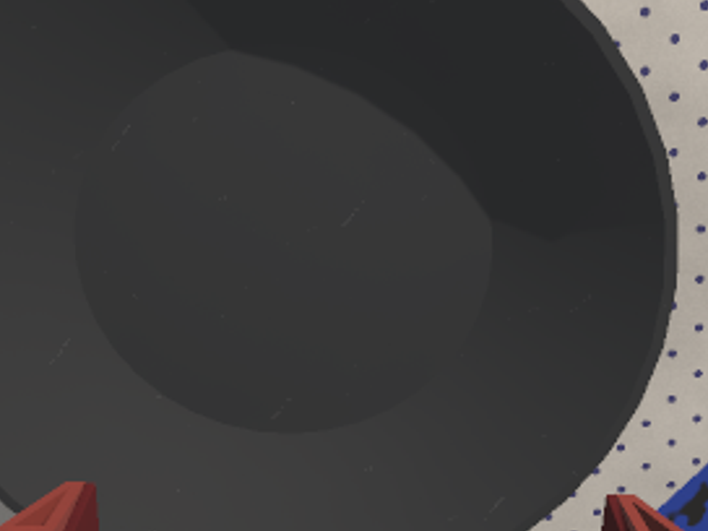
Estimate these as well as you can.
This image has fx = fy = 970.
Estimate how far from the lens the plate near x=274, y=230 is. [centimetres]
23.6

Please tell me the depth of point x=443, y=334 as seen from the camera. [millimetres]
247

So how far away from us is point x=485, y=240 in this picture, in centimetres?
23.7

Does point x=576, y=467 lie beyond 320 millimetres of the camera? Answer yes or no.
no

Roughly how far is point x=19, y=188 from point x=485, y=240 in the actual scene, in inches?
4.4

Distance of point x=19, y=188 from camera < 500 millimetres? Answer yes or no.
yes

